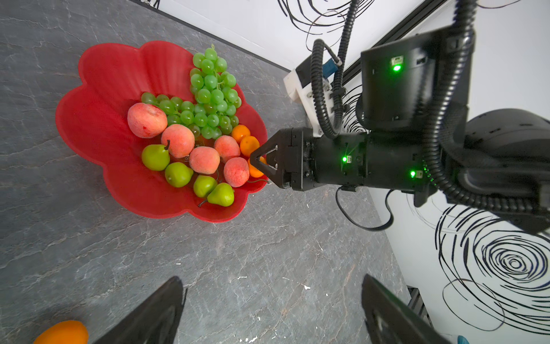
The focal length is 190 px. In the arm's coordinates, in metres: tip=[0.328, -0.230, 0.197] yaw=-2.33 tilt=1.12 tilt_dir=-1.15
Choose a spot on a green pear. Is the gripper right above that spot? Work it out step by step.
Green pear: at (222, 195)
Where the gripper would land: (172, 287)
Gap right in the picture: about 0.025 m
Gap up in the picture: about 0.098 m
Picture right, in the arm's axes = (cos(yaw), sin(yaw)) = (cos(-2.33), sin(-2.33)) = (-0.688, -0.725)
Picture up, in the arm's axes = (-sin(yaw), cos(yaw)) = (0.725, -0.688)
Move = gap right * picture right + gap up * picture up = 0.025 * (-0.688, -0.725) + 0.098 * (0.725, -0.688) = (0.054, -0.086) m
Target = tip + move = (0.328, -0.230) + (0.054, -0.086) = (0.382, -0.316) m
Distance to move = sqrt(0.054^2 + (-0.086)^2) = 0.102 m
Lined up (within 0.02 m)? 0.102 >= 0.02, so no
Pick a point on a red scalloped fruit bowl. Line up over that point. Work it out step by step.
Red scalloped fruit bowl: at (121, 70)
Where the gripper would land: (172, 287)
Gap right in the picture: about -0.123 m
Gap up in the picture: about 0.220 m
Picture right, in the arm's axes = (cos(yaw), sin(yaw)) = (cos(-2.33), sin(-2.33)) = (-0.688, -0.725)
Picture up, in the arm's axes = (-sin(yaw), cos(yaw)) = (0.725, -0.688)
Move = gap right * picture right + gap up * picture up = -0.123 * (-0.688, -0.725) + 0.220 * (0.725, -0.688) = (0.244, -0.062) m
Target = tip + move = (0.328, -0.230) + (0.244, -0.062) = (0.572, -0.292) m
Distance to move = sqrt(0.244^2 + (-0.062)^2) = 0.252 m
Lined up to begin with (within 0.02 m)? 0.252 >= 0.02, so no
